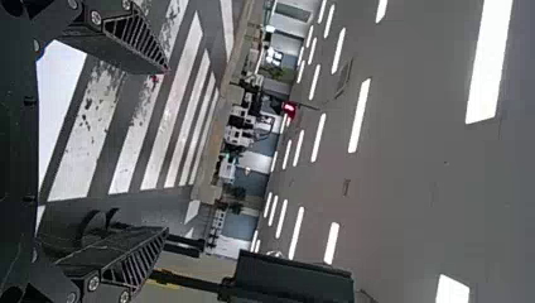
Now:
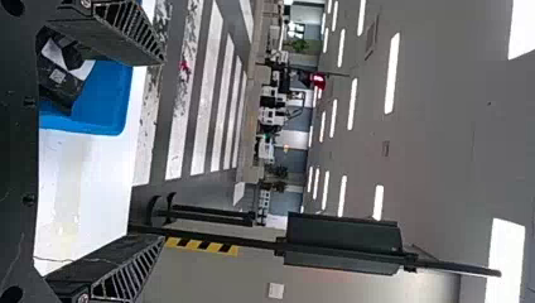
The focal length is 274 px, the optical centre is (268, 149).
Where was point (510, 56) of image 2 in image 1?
[467, 120]
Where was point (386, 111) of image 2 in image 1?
[350, 150]
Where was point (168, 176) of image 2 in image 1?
[113, 189]
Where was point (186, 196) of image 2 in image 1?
[131, 212]
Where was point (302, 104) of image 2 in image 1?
[269, 128]
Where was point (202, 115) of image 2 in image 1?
[164, 128]
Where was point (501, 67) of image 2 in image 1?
[460, 130]
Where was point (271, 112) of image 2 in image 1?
[238, 133]
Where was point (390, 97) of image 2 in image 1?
[355, 138]
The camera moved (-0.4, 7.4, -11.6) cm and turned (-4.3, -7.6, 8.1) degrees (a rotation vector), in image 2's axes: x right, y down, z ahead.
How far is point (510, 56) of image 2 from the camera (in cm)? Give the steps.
Match in image 1: (467, 120)
Lens distortion: small
With the camera's turn undone = (467, 120) rotated by (4.3, 7.6, -8.1) degrees = (524, 60)
Shift in x = 524 - 510 = 14 px
Pixels from centre = 524 - 268 = 256 px
Depth = (focal length * move right - pixels from centre * move ahead) / shift = (274 * (-0.4) - 256 * (-11.6)) / 14 = (-109.6 - (-2969.6)) / 14 = 2860 / 14 = 204.3 cm
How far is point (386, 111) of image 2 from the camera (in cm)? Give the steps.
Match in image 1: (350, 150)
Lens distortion: small
With the camera's turn undone = (350, 150) rotated by (4.3, 7.6, -8.1) degrees = (390, 114)
Shift in x = 390 - 386 = 4 px, too small to triangulate
Estimated depth: about 438.4 cm
